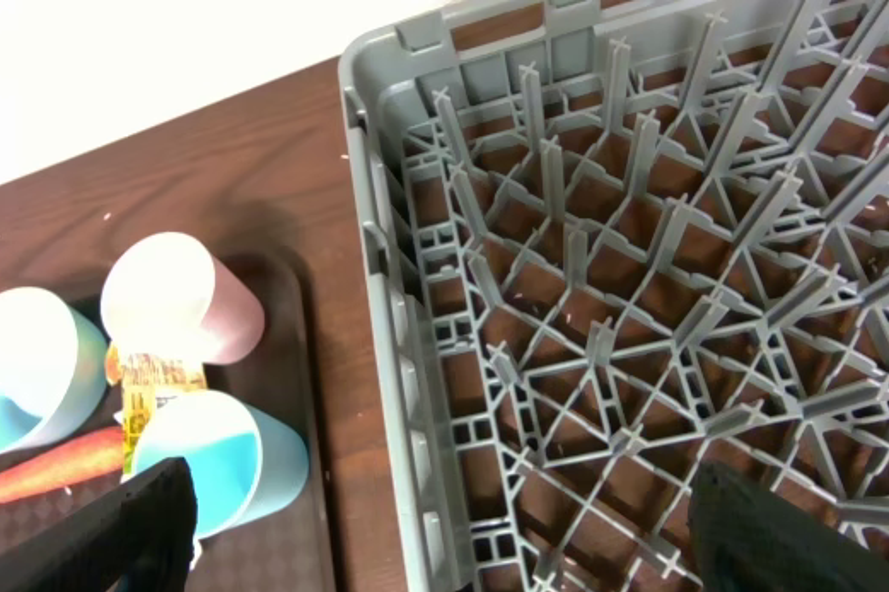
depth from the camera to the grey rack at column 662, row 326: 13 inches
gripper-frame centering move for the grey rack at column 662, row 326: 5 inches to the right / 3 inches down
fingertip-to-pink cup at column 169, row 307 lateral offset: 7 inches to the left
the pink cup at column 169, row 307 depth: 14 inches
